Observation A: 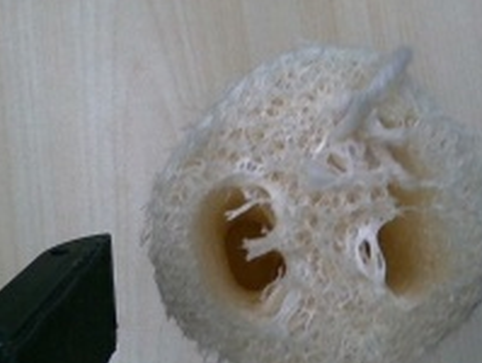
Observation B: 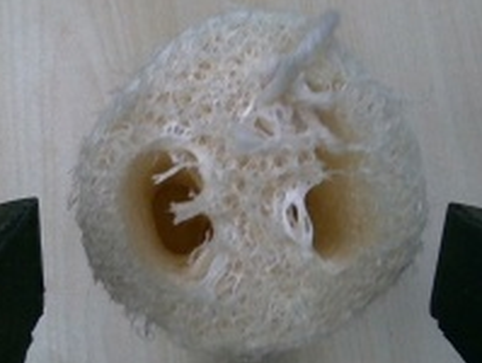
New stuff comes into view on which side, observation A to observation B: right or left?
right
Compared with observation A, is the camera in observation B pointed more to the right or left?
right
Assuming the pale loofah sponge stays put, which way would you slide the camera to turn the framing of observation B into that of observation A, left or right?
left
